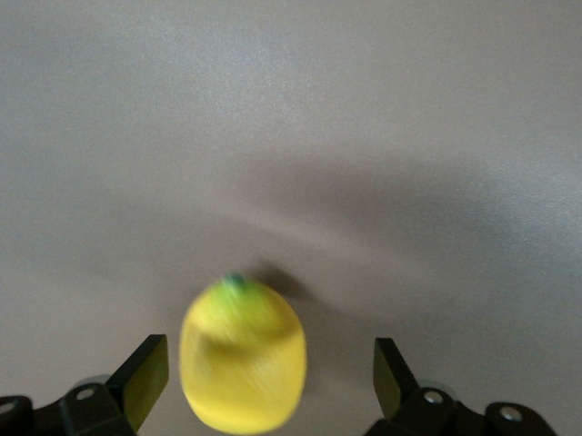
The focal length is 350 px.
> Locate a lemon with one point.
column 243, row 355
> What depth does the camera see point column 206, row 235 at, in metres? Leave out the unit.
0.20
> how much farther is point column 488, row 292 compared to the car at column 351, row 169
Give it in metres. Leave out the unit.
Not in this picture.
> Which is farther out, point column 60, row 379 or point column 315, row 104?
point column 60, row 379
